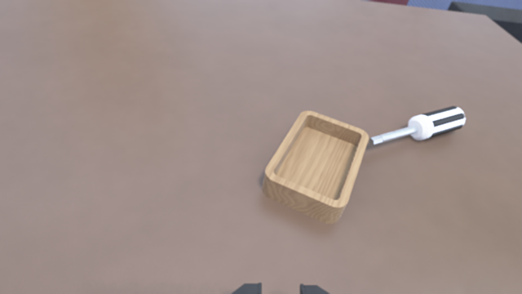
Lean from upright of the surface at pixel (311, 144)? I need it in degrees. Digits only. 90
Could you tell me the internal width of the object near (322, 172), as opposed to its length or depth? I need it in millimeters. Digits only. 50
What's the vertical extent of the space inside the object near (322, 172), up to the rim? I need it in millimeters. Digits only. 14
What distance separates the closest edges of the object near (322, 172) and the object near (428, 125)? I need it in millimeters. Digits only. 5
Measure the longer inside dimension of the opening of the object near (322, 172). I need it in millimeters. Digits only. 81
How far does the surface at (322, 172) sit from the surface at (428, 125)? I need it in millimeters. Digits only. 116
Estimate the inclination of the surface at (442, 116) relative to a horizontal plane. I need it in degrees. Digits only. 9
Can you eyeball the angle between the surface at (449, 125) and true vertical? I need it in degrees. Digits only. 22
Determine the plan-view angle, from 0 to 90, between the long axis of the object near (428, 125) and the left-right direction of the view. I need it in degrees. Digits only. 25
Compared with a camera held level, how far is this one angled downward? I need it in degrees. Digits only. 44
